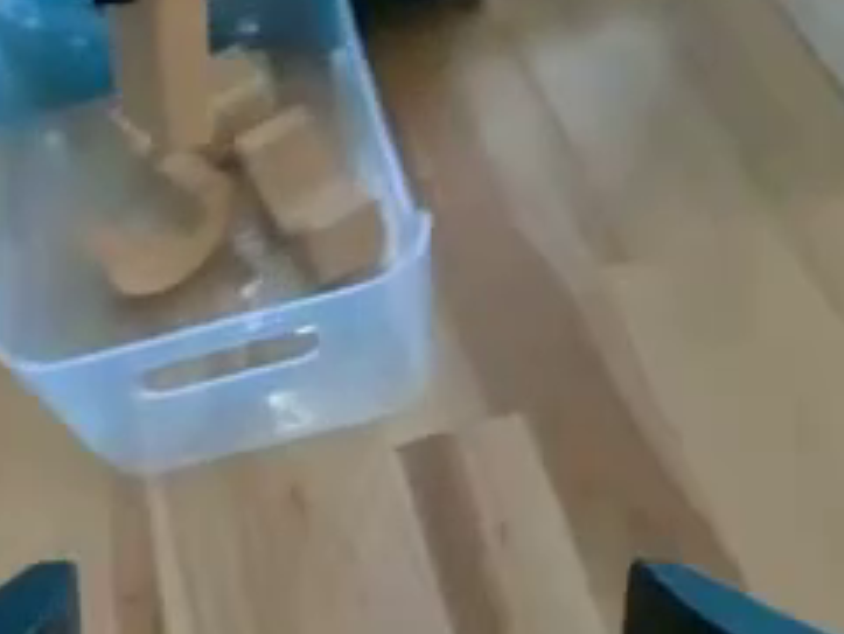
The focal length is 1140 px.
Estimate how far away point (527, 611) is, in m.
0.348
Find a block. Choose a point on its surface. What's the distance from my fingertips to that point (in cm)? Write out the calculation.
Where the fingertips would meet: pixel (369, 603), depth ≈ 10.9 cm
Block: pixel (159, 29), depth ≈ 28.7 cm
Ahead = object depth - fingertip depth = 28.7 - 10.9 = 17.8 cm
Right of the fingertips ≈ -3.6 cm
Down from the fingertips ≈ -11.5 cm
Straight-line distance = sqrt(ahead^2 + right^2 + down^2) = sqrt(17.8^2 + (-3.6)^2 + (-11.5)^2) = 21.5 cm
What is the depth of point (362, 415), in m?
0.394
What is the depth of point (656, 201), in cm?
42.1
